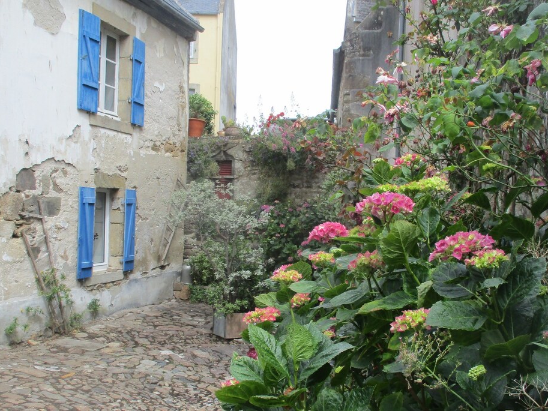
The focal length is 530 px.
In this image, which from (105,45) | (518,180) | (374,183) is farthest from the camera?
(105,45)

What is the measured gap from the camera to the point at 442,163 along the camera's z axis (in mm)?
2818

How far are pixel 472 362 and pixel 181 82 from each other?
350 inches

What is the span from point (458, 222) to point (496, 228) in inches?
4.3

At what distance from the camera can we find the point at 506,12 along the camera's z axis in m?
2.60

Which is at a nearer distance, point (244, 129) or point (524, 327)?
point (524, 327)

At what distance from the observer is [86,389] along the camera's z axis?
4.62 m

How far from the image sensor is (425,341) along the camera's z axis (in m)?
1.43

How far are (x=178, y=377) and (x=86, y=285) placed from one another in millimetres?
2593

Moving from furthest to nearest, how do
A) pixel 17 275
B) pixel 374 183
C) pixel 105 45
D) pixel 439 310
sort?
pixel 105 45
pixel 17 275
pixel 374 183
pixel 439 310

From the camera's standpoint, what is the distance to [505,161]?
2.48 m

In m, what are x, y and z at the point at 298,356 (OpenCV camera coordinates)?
(0.06, 0.40, 1.41)

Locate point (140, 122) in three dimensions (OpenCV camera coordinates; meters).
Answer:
(-2.07, -1.29, 8.21)

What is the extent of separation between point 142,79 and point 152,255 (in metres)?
2.87

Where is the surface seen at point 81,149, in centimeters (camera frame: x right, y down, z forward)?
(-256, -74, 701)

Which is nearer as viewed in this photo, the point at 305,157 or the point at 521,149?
the point at 521,149

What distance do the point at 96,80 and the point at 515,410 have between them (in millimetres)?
7002

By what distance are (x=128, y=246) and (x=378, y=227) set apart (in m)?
6.69

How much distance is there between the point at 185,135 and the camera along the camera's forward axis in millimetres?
9765

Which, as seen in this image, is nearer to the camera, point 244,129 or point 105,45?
point 105,45

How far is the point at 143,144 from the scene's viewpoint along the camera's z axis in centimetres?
846

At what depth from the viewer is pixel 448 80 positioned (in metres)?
2.46

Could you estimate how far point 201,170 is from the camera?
10.4 meters
